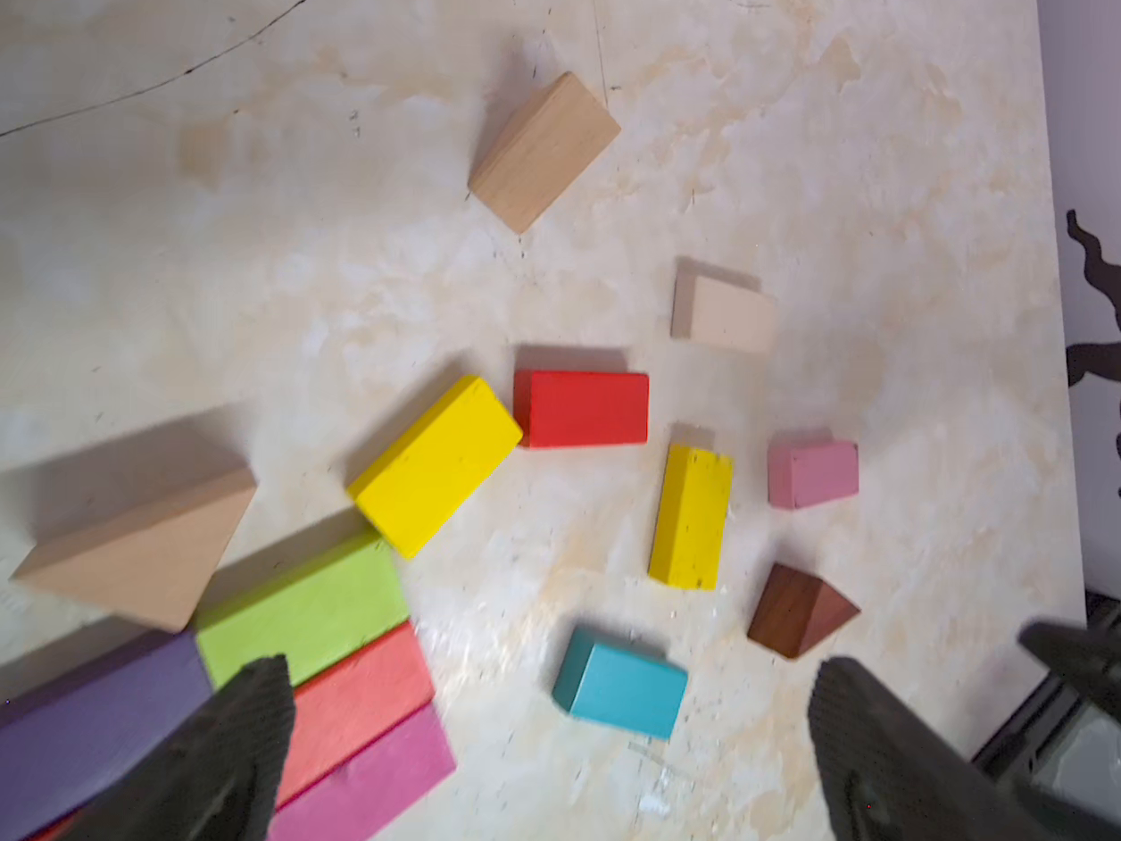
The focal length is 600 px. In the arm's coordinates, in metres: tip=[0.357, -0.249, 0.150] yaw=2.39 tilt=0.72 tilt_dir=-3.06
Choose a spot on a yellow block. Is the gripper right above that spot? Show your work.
Yellow block: pixel (427, 474)
Going straight down, the gripper lands at: (345, 525)
Offset right in the picture ≈ 0.025 m
Offset up in the picture ≈ 0.018 m
Picture right, in the arm's axes = (cos(yaw), sin(yaw)) = (cos(2.39), sin(2.39)) = (-0.731, 0.683)
Picture up, in the arm's axes = (-sin(yaw), cos(yaw)) = (-0.683, -0.731)
Move = offset right · picture right + offset up · picture up = 0.025 · (-0.731, 0.683) + 0.018 · (-0.683, -0.731) = (-0.031, 0.004) m
Target = tip + move = (0.357, -0.249) + (-0.031, 0.004) = (0.326, -0.245) m
Length of the move = √((-0.031)² + 0.004²) = 0.031 m
Lined up (within 0.02 m)? 0.031 ≥ 0.02, so no
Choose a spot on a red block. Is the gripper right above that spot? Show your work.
Red block: pixel (569, 407)
Going straight down, the gripper lands at: (345, 525)
Offset right in the picture ≈ 0.085 m
Offset up in the picture ≈ 0.038 m
Picture right, in the arm's axes = (cos(yaw), sin(yaw)) = (cos(2.39), sin(2.39)) = (-0.731, 0.683)
Picture up, in the arm's axes = (-sin(yaw), cos(yaw)) = (-0.683, -0.731)
Move = offset right · picture right + offset up · picture up = 0.085 · (-0.731, 0.683) + 0.038 · (-0.683, -0.731) = (-0.088, 0.030) m
Target = tip + move = (0.357, -0.249) + (-0.088, 0.030) = (0.269, -0.219) m
Length of the move = √((-0.088)² + 0.030²) = 0.093 m
Lined up (within 0.02 m)? 0.093 ≥ 0.02, so no
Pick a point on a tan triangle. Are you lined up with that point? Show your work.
Tan triangle: pixel (136, 563)
Going straight down, the gripper lands at: (345, 525)
Offset right in the picture ≈ -0.061 m
Offset up in the picture ≈ 0.003 m
Picture right, in the arm's axes = (cos(yaw), sin(yaw)) = (cos(2.39), sin(2.39)) = (-0.731, 0.683)
Picture up, in the arm's axes = (-sin(yaw), cos(yaw)) = (-0.683, -0.731)
Move = offset right · picture right + offset up · picture up = -0.061 · (-0.731, 0.683) + 0.003 · (-0.683, -0.731) = (0.043, -0.044) m
Target = tip + move = (0.357, -0.249) + (0.043, -0.044) = (0.400, -0.293) m
Length of the move = √(0.043² + (-0.044)²) = 0.062 m
Lined up (within 0.02 m)? 0.062 ≥ 0.02, so no
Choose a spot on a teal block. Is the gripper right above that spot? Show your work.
Teal block: pixel (623, 689)
Going straight down, the gripper lands at: (345, 525)
Offset right in the picture ≈ 0.114 m
Offset up in the picture ≈ -0.075 m
Picture right, in the arm's axes = (cos(yaw), sin(yaw)) = (cos(2.39), sin(2.39)) = (-0.731, 0.683)
Picture up, in the arm's axes = (-sin(yaw), cos(yaw)) = (-0.683, -0.731)
Move = offset right · picture right + offset up · picture up = 0.114 · (-0.731, 0.683) + (-0.075) · (-0.683, -0.731) = (-0.032, 0.133) m
Target = tip + move = (0.357, -0.249) + (-0.032, 0.133) = (0.325, -0.116) m
Length of the move = √((-0.032)² + 0.133²) = 0.137 m
Lined up (within 0.02 m)? 0.137 ≥ 0.02, so no
